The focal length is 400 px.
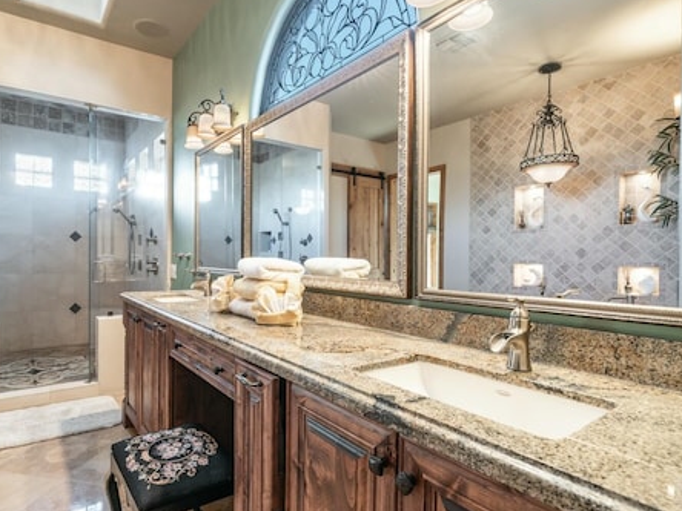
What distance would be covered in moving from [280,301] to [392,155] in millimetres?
715

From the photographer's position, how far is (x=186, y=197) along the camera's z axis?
10.9 ft

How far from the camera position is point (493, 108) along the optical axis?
1324 mm

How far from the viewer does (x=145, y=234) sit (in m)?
3.79

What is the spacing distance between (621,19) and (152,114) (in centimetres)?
355

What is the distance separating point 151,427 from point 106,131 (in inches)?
109

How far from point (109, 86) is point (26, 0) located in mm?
774

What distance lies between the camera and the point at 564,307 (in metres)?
1.12

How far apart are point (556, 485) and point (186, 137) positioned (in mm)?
3300

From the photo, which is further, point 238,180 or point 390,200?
point 238,180

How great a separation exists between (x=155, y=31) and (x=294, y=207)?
90.0 inches

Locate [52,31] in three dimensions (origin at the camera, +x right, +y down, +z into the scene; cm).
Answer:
(-232, -181, 300)

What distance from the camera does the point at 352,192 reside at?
69.9 inches

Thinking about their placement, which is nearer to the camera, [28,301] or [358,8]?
[358,8]

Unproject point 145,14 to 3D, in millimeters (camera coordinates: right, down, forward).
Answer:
(-1510, -1852, 2942)

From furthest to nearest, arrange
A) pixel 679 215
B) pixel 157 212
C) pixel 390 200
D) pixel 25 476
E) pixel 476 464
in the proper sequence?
pixel 157 212, pixel 25 476, pixel 390 200, pixel 679 215, pixel 476 464

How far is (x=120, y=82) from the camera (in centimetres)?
337

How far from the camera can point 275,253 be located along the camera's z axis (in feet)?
7.45

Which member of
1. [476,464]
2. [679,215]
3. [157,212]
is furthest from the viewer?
[157,212]

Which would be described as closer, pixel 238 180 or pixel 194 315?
pixel 194 315

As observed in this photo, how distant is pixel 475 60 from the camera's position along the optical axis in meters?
1.39

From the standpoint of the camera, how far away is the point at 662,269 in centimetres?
100

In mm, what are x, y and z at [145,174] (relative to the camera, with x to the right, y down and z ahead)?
(-1954, -809, 3804)
